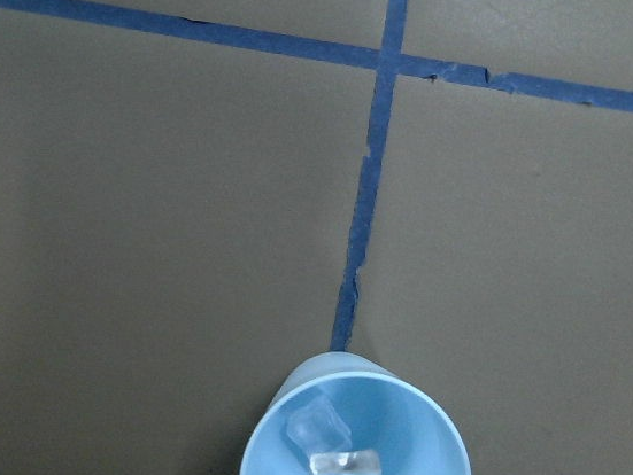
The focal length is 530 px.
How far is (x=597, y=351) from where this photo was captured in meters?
0.262

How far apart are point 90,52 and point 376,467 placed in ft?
0.741

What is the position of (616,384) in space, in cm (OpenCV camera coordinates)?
(14.6, 7.2, 26.2)

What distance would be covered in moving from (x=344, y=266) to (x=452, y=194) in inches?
2.48

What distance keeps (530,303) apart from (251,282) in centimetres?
13.6

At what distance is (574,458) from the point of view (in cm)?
26.1

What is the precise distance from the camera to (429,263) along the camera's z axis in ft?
0.852

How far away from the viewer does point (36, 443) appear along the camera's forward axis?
9.99 inches

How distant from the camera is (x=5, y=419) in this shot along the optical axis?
25.3 centimetres

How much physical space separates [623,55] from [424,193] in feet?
0.383

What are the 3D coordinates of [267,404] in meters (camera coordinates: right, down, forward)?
(-0.024, 0.082, 0.257)

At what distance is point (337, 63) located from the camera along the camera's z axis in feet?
0.848

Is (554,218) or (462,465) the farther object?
(554,218)

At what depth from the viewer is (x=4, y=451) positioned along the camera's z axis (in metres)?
0.253

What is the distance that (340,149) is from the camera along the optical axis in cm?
25.8

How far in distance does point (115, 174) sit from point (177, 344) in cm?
8.8

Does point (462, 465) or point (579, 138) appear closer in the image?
point (462, 465)

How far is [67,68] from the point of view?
0.255 meters

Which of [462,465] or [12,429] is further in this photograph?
[12,429]

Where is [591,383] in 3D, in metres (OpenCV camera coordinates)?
(0.134, 0.071, 0.262)

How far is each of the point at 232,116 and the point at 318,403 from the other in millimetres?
144
